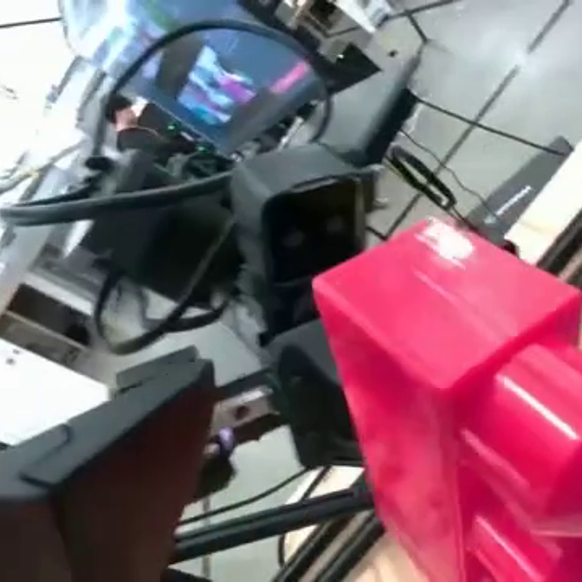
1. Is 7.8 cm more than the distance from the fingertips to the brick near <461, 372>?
Yes.
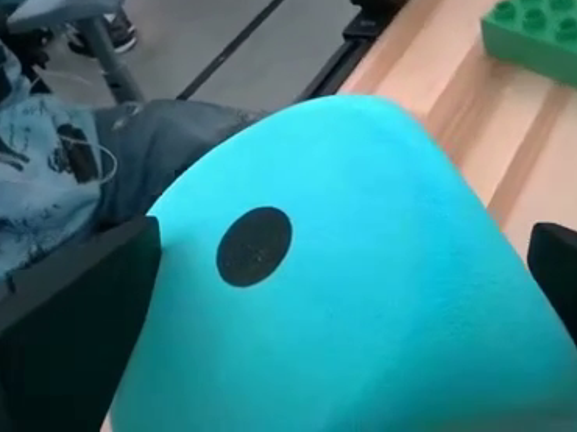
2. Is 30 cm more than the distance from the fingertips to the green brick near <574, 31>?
Yes.
